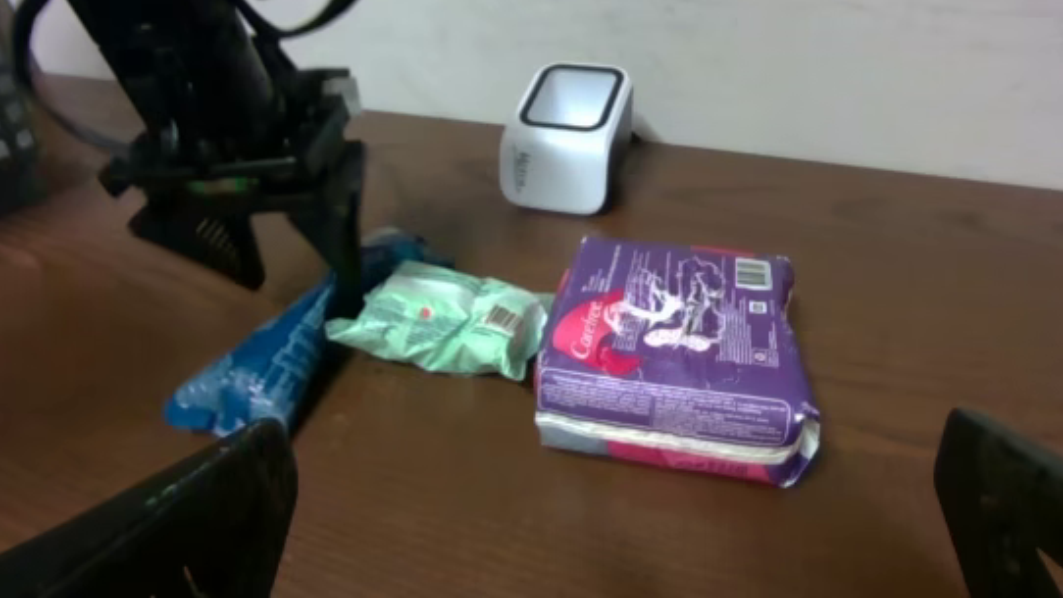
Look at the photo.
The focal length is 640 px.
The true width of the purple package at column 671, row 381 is 11.4 cm.
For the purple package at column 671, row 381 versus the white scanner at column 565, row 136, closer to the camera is the purple package.
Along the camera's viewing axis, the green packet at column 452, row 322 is 33.8 cm out.
